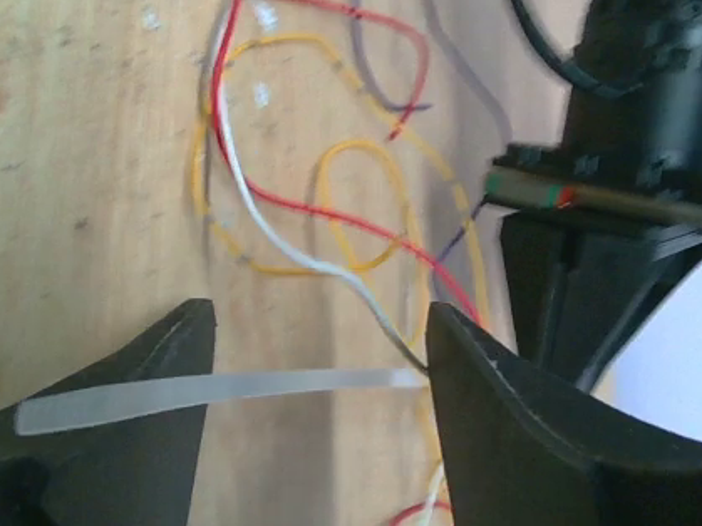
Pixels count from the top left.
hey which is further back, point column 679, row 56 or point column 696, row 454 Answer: point column 679, row 56
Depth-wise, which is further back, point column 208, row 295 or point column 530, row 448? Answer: point column 208, row 295
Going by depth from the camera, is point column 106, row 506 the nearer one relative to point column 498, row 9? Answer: yes
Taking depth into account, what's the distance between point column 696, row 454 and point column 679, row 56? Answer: 17.8 cm
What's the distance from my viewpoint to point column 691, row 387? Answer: 58.8 cm
